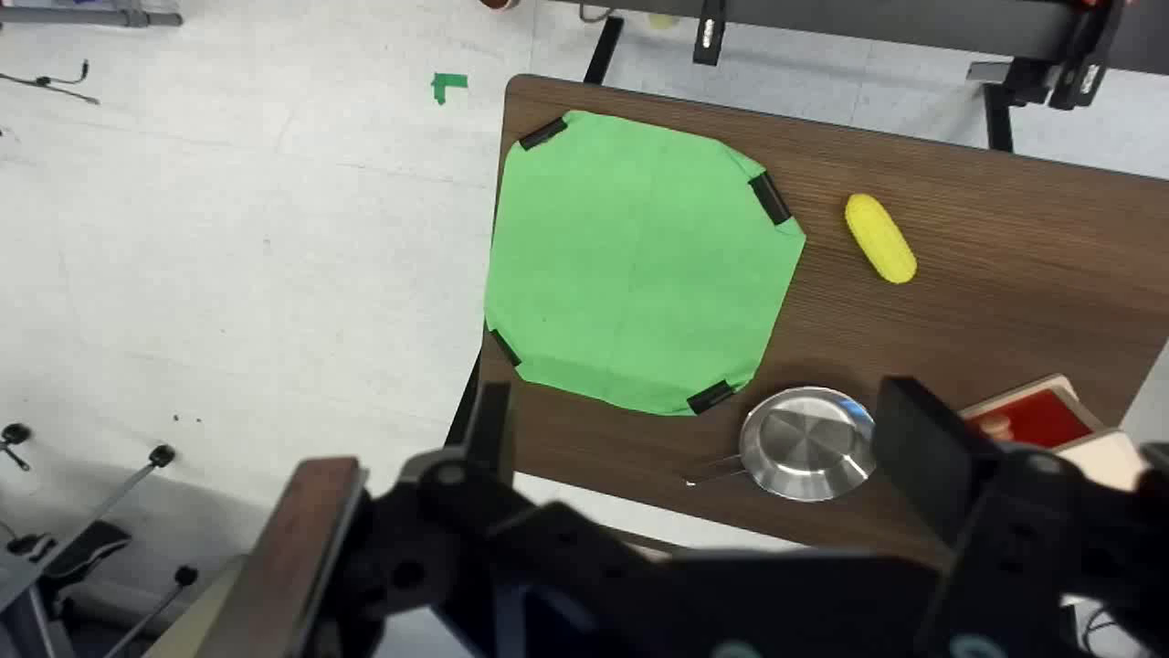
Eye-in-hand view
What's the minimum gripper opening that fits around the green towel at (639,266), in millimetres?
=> approx. 295 mm
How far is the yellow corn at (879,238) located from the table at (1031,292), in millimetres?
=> approx. 150 mm
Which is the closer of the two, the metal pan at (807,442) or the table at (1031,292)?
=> the table
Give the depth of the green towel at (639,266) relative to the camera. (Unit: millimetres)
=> approx. 662 mm
